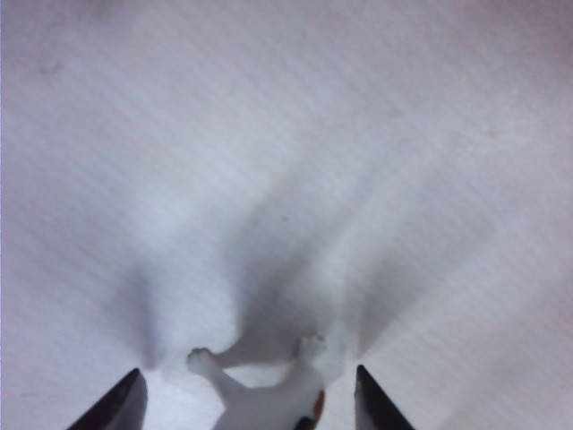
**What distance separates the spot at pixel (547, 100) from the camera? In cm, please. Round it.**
Its depth is about 9 cm.

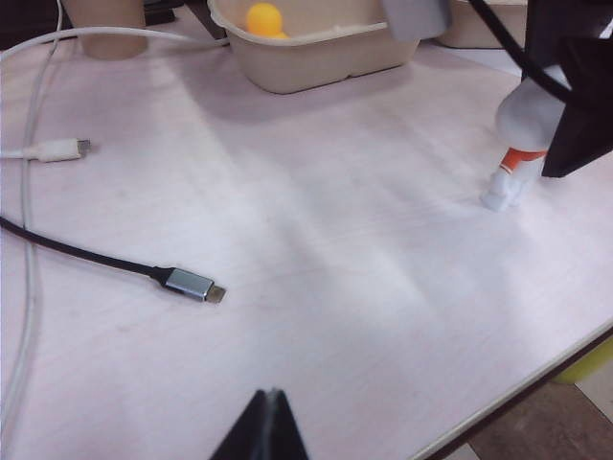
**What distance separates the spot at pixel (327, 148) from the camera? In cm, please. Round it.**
Its depth is about 30 cm.

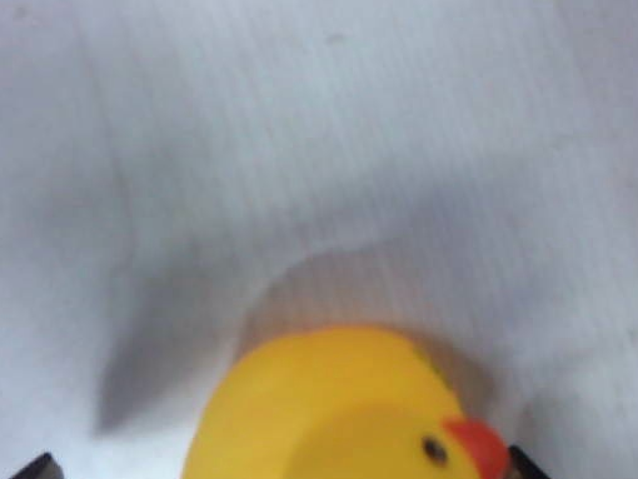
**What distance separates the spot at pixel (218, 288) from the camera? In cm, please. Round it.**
Its depth is about 10 cm.

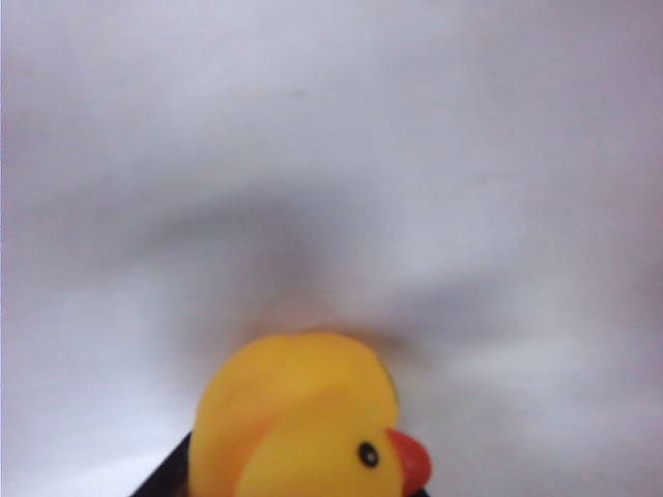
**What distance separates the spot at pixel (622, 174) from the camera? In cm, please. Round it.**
Its depth is about 10 cm.

